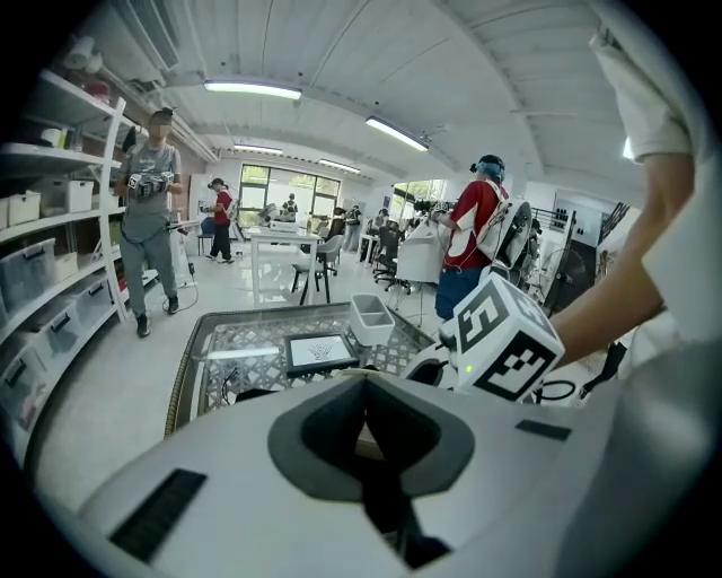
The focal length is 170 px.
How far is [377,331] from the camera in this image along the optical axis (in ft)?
1.359

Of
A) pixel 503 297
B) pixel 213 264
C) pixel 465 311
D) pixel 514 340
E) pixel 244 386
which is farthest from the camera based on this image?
pixel 213 264

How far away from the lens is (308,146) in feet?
10.012

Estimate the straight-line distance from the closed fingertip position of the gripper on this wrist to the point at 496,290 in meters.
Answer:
0.115

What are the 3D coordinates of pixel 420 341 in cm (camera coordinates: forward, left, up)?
(50.7, -18.9, -16.1)

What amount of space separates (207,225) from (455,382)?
4.730 meters

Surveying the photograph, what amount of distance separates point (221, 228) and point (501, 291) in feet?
12.392

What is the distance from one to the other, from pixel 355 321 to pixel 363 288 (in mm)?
2341

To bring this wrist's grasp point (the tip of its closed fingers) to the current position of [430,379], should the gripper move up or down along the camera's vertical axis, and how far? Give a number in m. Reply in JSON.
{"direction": "down", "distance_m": 0.061}

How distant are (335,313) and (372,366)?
252 millimetres

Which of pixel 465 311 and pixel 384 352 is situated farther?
pixel 384 352

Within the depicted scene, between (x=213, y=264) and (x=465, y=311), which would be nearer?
(x=465, y=311)

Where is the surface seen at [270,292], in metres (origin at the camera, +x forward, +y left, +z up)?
(1.990, 1.131, -0.031)

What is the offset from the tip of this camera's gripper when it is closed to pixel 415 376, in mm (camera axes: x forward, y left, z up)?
(88, -63, -57)

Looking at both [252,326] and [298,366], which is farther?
[252,326]

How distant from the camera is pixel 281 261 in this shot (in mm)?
1434

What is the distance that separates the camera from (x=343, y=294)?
2457 millimetres

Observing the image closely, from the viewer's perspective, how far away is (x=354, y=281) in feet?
9.839

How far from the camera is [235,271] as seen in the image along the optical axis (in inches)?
96.44

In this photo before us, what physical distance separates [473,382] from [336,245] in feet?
5.898

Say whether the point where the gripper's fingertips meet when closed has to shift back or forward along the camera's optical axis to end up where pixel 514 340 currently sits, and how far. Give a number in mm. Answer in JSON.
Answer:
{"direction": "back", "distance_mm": 28}

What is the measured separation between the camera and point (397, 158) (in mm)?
3438

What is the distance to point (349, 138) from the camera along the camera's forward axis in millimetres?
2866

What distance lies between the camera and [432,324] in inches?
84.17

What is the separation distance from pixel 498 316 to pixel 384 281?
3.249 m

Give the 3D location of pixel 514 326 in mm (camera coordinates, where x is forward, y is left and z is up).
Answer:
(83, -96, -23)

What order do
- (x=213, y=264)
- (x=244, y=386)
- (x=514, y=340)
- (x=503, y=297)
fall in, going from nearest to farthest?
1. (x=514, y=340)
2. (x=503, y=297)
3. (x=244, y=386)
4. (x=213, y=264)
